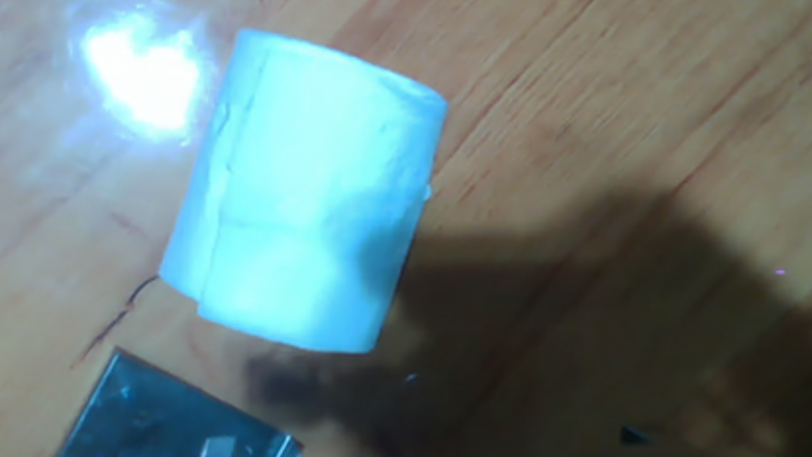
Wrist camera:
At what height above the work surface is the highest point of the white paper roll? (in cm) Around 9.5 cm.
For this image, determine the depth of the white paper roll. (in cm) Around 32.5 cm.
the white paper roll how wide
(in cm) Around 9.0 cm.
